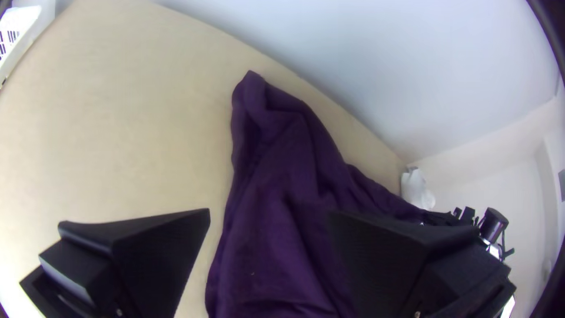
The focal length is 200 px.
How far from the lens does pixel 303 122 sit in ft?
0.76

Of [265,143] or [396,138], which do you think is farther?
[396,138]

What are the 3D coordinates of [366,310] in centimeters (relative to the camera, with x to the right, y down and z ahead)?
(4.3, 6.5, 6.4)

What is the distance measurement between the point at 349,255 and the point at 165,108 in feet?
0.70

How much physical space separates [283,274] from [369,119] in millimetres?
724

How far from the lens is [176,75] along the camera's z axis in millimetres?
211

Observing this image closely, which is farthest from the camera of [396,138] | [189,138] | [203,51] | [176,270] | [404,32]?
[396,138]

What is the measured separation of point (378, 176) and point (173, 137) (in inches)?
17.89

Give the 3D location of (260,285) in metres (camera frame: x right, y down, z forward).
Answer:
(-0.008, 0.133, 0.192)

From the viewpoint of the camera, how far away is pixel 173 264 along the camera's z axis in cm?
6.9

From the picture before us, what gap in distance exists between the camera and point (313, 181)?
0.25 metres

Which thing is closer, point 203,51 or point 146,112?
point 146,112

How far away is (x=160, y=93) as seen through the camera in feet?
0.63

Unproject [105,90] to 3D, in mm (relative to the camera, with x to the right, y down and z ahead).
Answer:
(-173, -77, 154)

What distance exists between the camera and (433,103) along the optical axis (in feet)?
1.83

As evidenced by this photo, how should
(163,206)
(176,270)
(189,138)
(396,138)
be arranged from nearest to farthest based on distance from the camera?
(176,270) < (163,206) < (189,138) < (396,138)

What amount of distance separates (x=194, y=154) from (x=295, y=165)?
11.7cm

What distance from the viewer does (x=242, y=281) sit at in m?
0.18

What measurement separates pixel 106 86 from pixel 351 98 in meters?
0.69

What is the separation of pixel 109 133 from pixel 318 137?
0.25m

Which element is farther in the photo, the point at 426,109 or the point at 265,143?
the point at 426,109

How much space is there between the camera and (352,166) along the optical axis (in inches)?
13.93

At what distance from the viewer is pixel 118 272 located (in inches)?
1.50
